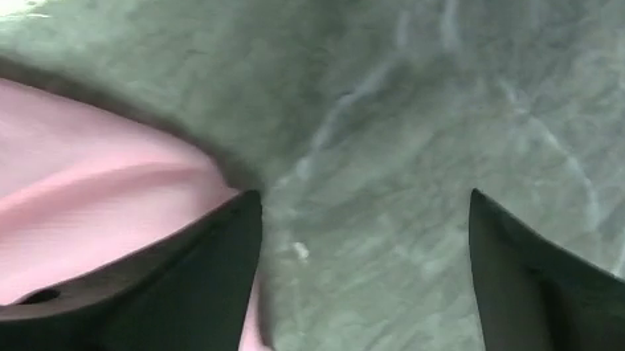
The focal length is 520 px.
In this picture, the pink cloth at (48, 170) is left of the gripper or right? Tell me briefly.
Left!
